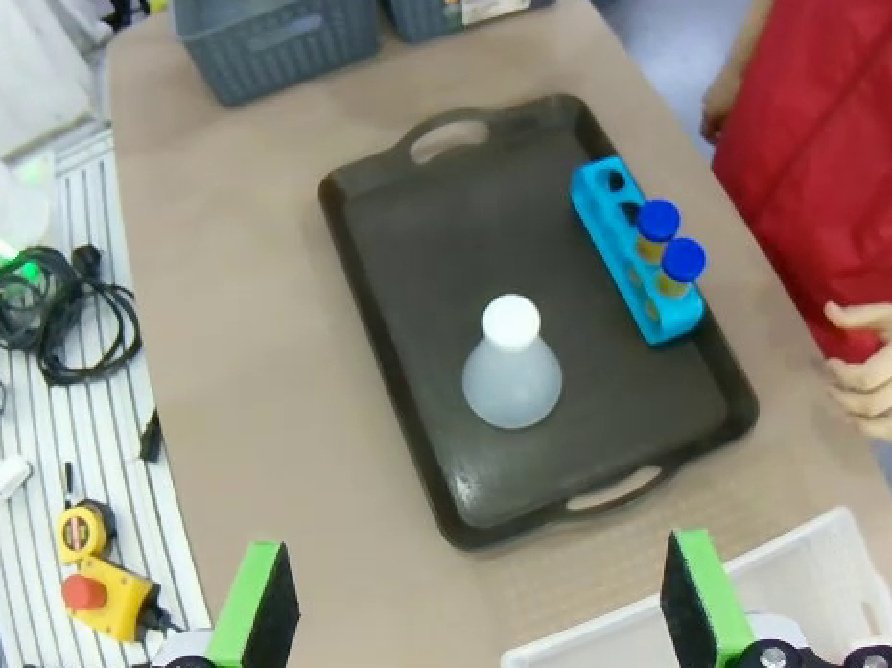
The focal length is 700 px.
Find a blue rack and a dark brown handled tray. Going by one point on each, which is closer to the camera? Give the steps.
Blue rack: pixel (607, 202), depth ≈ 59.7 cm
Dark brown handled tray: pixel (470, 225), depth ≈ 66.3 cm
Comparison: 59.7 < 66.3
Answer: blue rack
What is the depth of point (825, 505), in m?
0.549
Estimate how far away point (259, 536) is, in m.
0.571
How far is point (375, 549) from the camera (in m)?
0.562
